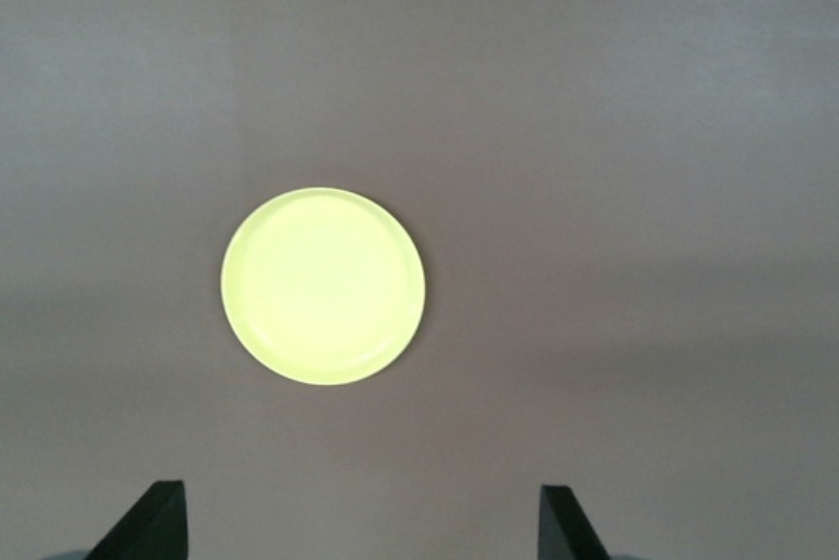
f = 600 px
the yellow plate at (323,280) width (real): 0.186 m.
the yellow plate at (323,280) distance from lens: 0.561 m.
